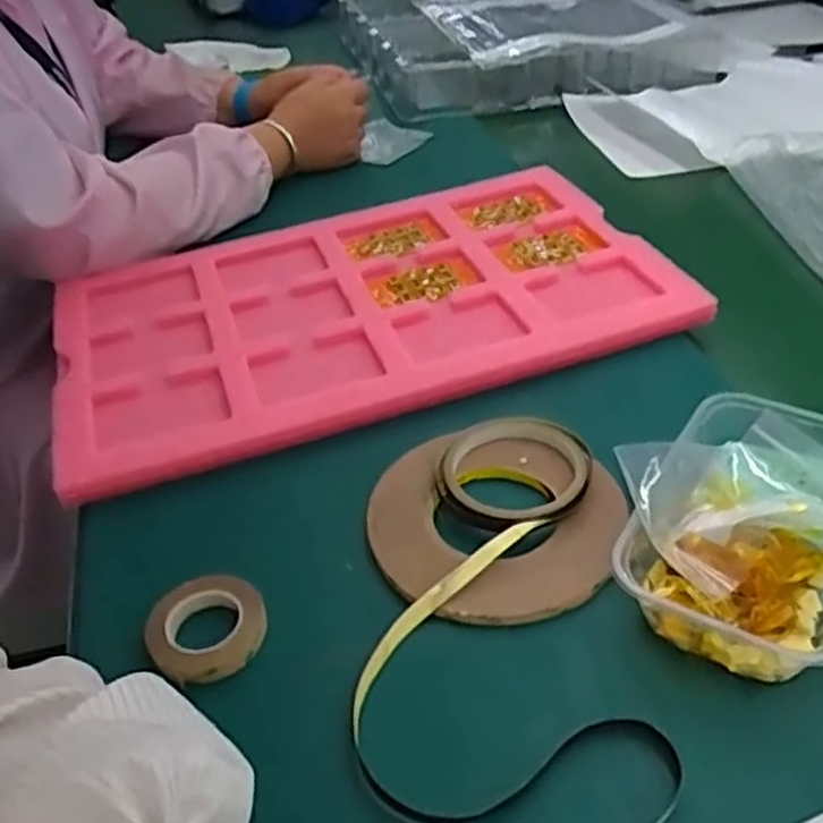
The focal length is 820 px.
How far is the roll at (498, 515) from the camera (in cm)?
52.0
